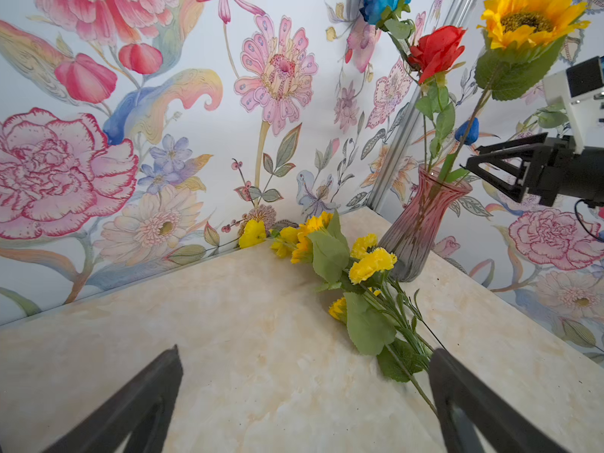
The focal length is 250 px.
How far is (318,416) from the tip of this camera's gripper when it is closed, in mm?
257

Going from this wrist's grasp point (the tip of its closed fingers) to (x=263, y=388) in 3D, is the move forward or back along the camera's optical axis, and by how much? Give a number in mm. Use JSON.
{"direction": "forward", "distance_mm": 210}

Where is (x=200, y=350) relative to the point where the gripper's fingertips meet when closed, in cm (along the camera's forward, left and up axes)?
(22.4, 12.7, -9.6)

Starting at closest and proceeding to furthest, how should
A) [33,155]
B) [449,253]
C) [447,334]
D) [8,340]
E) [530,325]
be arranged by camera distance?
[33,155], [8,340], [447,334], [530,325], [449,253]

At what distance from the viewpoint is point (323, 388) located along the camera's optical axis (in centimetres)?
32.5

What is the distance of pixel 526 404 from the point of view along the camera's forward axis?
38.7cm

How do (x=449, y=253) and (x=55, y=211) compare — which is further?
(x=449, y=253)

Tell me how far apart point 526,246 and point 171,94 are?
0.793 m

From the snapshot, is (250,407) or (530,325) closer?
(250,407)

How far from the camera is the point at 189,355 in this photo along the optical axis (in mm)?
313

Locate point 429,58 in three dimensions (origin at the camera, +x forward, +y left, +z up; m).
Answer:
(0.359, -0.184, 0.227)

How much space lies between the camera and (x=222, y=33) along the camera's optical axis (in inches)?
11.69

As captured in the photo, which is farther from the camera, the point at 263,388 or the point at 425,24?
the point at 425,24

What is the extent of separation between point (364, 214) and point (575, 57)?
20.71 inches

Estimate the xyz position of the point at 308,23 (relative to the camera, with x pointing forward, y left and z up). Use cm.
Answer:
(36.5, -1.0, 27.8)

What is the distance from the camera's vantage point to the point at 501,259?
2.141 feet

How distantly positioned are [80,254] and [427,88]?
0.527 metres

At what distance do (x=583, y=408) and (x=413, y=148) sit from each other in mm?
604

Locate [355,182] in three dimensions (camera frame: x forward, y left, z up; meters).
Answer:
(0.711, -0.150, 0.116)

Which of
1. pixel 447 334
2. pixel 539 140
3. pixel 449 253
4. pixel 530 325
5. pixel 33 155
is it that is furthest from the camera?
pixel 449 253

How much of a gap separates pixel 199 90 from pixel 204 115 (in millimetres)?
28

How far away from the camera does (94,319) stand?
0.315 meters

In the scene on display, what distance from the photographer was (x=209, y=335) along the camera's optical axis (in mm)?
339

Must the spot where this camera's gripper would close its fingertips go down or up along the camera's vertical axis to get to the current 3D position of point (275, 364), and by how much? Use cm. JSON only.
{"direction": "down", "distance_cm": 11.9}

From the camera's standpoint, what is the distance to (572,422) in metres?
0.384

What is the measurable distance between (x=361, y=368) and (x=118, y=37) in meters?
0.455

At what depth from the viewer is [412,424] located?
31.9cm
